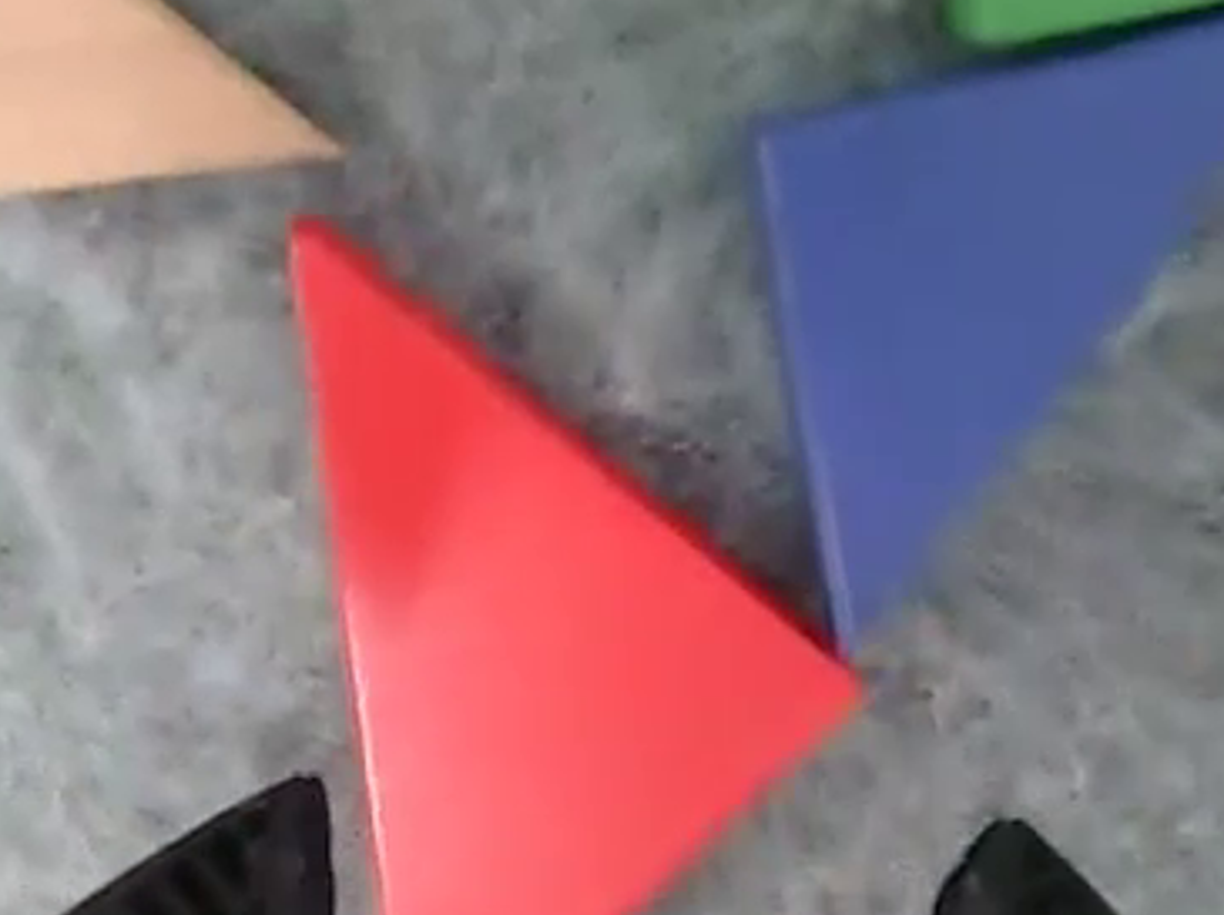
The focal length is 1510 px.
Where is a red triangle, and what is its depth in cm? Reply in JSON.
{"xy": [521, 628], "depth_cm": 13.7}
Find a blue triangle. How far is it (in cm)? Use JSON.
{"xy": [987, 289], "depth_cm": 12.5}
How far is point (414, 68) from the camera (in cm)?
12.9
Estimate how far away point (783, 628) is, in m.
0.14
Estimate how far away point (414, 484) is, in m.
0.13
